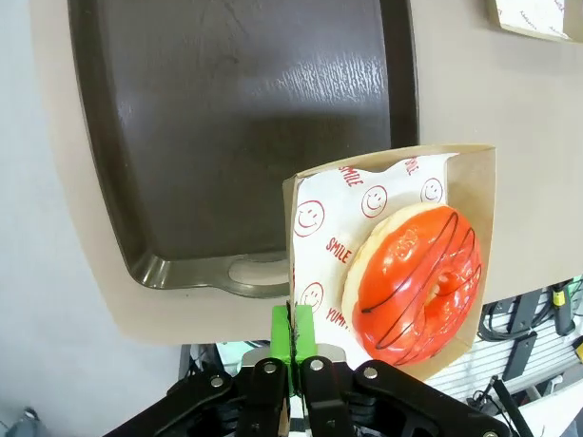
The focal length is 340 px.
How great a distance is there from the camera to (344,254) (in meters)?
0.159

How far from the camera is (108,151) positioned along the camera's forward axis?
28.7cm

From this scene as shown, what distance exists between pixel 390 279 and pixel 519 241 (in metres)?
0.307

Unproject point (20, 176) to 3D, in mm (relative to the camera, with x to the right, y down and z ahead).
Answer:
(-1146, -181, 1131)

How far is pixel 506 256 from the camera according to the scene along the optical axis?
1.196ft

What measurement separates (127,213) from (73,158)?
8.3 centimetres

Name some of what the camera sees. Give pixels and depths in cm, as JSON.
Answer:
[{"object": "red donut", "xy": [418, 283], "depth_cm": 16.0}]

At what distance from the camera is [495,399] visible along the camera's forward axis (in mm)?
635

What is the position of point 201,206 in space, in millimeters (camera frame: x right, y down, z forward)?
(-86, -11, 321)

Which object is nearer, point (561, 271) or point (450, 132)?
point (450, 132)

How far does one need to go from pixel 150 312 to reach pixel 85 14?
12.94 inches

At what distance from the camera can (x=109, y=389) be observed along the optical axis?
1.666 metres

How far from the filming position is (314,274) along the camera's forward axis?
0.504ft

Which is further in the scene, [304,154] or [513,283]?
[513,283]

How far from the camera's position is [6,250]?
1.270m

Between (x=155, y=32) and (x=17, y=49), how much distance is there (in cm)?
127.1

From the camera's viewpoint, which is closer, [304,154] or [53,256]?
[304,154]

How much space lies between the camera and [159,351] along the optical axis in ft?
5.004
